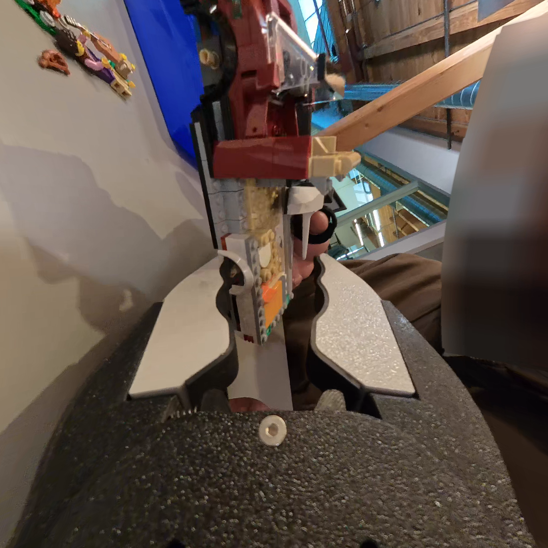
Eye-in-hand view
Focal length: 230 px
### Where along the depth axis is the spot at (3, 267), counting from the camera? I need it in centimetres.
8.9 centimetres

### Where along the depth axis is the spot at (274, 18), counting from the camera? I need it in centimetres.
8.0 centimetres

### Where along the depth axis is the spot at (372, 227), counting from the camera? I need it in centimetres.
422.7 centimetres

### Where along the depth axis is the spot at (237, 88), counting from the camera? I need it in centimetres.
9.0 centimetres

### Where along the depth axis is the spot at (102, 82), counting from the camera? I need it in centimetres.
19.7 centimetres

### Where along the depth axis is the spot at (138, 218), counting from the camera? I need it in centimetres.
17.0 centimetres

